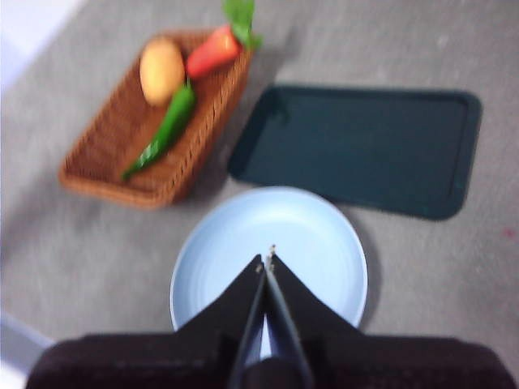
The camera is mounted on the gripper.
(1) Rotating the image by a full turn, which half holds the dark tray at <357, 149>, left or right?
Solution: Right.
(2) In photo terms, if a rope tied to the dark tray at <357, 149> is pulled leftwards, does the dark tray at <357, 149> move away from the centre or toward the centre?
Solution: Toward the centre.
